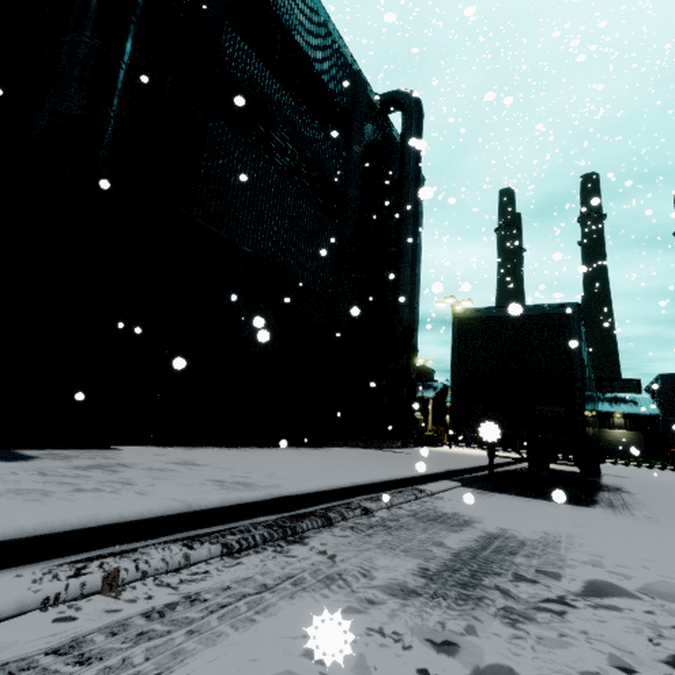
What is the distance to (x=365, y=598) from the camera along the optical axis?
2.83 metres

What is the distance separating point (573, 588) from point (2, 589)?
3811 millimetres

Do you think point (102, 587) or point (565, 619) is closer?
point (102, 587)

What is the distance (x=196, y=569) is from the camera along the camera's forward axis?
2.95 meters

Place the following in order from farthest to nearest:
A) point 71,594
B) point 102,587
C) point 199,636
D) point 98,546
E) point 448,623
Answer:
1. point 98,546
2. point 448,623
3. point 102,587
4. point 71,594
5. point 199,636

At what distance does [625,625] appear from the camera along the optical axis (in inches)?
115

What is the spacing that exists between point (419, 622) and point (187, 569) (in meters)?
1.51

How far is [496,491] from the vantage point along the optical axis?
9660mm

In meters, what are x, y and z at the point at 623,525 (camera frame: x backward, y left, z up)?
(-7.00, -4.25, -2.79)

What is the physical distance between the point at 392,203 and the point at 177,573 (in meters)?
20.5

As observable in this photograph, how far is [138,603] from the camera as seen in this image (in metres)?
2.35

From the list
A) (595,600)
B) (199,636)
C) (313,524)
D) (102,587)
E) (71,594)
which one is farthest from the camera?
(313,524)

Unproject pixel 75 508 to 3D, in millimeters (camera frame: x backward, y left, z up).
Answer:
(-2920, 1797, -1157)

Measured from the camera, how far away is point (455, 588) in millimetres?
3219

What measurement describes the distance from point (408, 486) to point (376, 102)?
1719 centimetres

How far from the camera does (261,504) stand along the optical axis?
14.2 feet

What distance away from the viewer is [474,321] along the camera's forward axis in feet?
34.4

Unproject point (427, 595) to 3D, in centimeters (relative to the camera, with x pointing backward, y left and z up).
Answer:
(-304, -58, -170)

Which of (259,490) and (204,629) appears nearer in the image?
(204,629)

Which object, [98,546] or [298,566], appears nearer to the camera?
[98,546]

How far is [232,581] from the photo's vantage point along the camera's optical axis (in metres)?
2.82

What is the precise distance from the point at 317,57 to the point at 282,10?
2.17 meters

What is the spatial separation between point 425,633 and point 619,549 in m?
3.94
